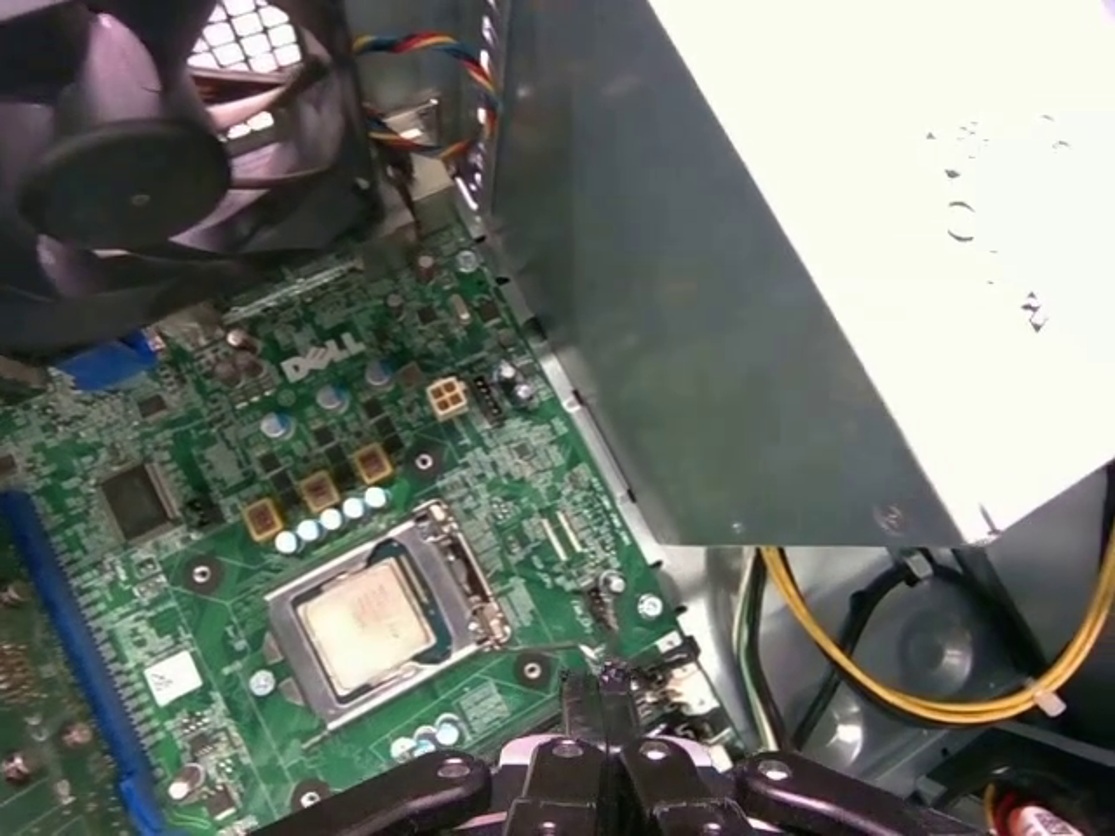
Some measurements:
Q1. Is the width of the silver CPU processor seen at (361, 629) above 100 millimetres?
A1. no

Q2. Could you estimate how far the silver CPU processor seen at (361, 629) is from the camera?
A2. approximately 209 millimetres

